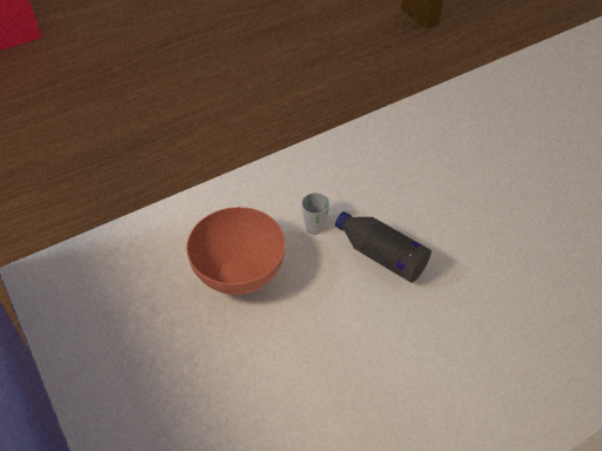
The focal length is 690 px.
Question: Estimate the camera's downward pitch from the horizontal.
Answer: 50 degrees

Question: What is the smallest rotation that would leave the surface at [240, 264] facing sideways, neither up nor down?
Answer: 90 degrees

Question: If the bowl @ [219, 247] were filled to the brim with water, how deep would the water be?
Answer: 8 cm

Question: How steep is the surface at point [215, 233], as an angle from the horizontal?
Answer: 64 degrees

